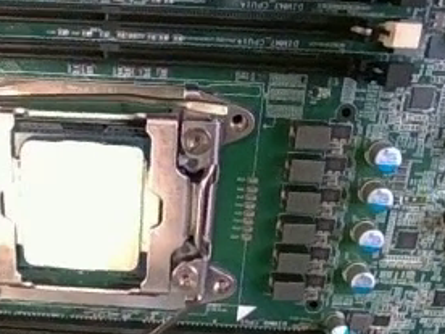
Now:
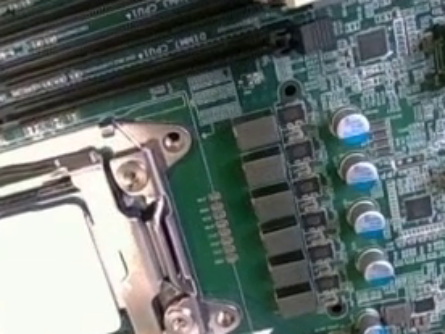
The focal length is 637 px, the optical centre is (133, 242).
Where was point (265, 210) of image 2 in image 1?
[293, 204]
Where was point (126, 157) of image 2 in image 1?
[197, 122]
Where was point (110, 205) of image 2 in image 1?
[170, 159]
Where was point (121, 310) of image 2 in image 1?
[142, 253]
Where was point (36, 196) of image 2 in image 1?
[104, 130]
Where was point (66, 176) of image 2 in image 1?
[140, 122]
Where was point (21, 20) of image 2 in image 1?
out of view
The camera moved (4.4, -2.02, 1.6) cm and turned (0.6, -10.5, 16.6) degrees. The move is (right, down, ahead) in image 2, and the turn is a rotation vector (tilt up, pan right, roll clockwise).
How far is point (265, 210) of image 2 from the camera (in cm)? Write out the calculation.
Match in image 1: (293, 204)
Lens distortion: small
With the camera's turn undone = (293, 204) rotated by (-0.6, 10.5, -16.6) degrees = (404, 144)
Disparity in x = 404 - 265 = 139 px
Pixels from centre = 404 - 133 = 271 px
Depth = (focal length · move right - pixels from centre · move ahead) / disparity = (637 · 4.4 - 271 · 1.6) / 139 = (2802.8 - 433.6) / 139 = 2369.2 / 139 = 17.0 cm
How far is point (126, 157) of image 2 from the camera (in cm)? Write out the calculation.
Match in image 1: (197, 122)
Lens distortion: small
With the camera's turn undone = (197, 122) rotated by (-0.6, 10.5, -16.6) degrees = (279, 94)
Disparity in x = 279 - 126 = 153 px
Pixels from centre = 279 - 133 = 146 px
Depth = (focal length · move right - pixels from centre · move ahead) / disparity = (637 · 4.4 - 146 · 1.6) / 153 = (2802.8 - 233.6) / 153 = 2569.2 / 153 = 16.8 cm
